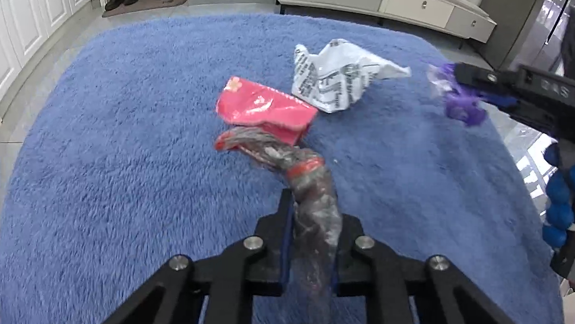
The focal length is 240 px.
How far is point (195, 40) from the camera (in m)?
0.265
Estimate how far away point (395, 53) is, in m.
0.323
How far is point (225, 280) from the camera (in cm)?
5.8
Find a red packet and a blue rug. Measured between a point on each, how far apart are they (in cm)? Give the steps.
Red packet: pixel (265, 111), depth ≈ 15.4 cm
Blue rug: pixel (114, 162), depth ≈ 14.7 cm
Gap in the image plane ≈ 13.3 cm
Depth gap = 15.4 - 14.7 = 0.7 cm
Distance = sqrt(gap in the image plane^2 + depth gap^2) = sqrt(13.3^2 + 0.7^2) = 13.3 cm
